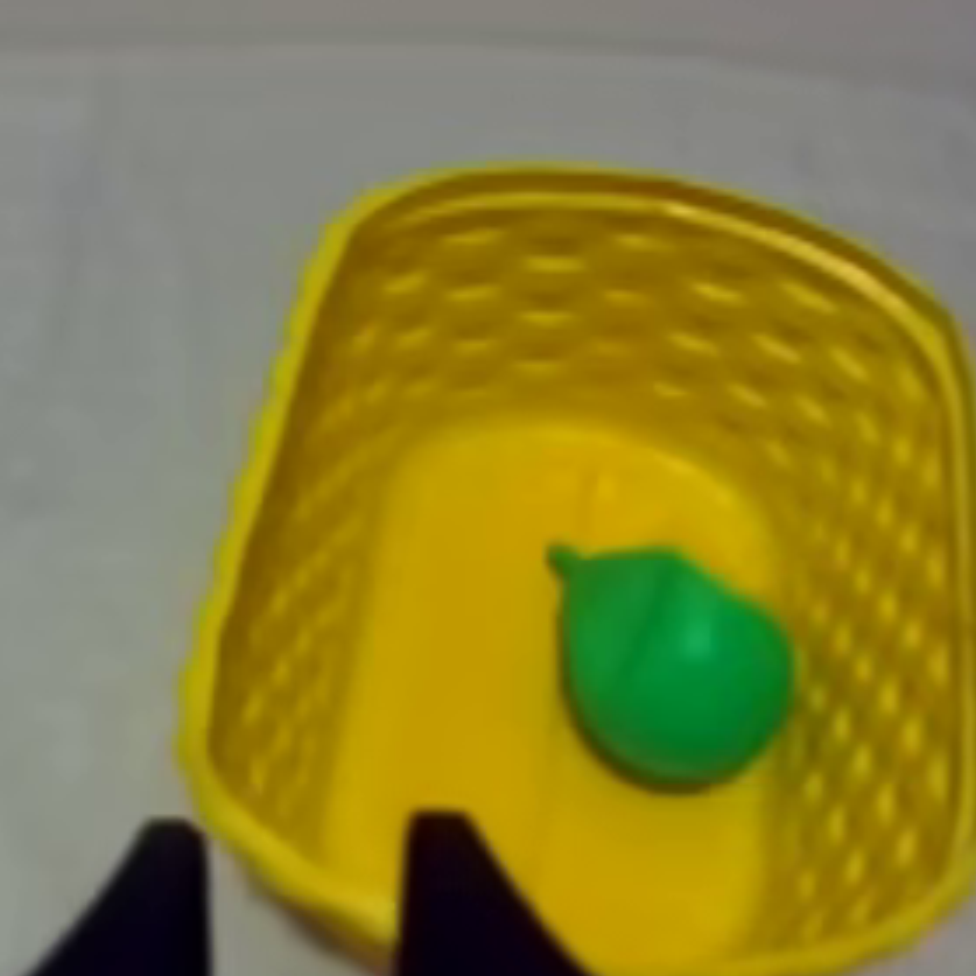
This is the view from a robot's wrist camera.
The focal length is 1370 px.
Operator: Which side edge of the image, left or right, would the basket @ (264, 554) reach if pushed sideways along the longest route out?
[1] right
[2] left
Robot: [1] right
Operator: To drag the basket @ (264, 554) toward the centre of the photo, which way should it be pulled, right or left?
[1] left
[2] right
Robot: [2] right
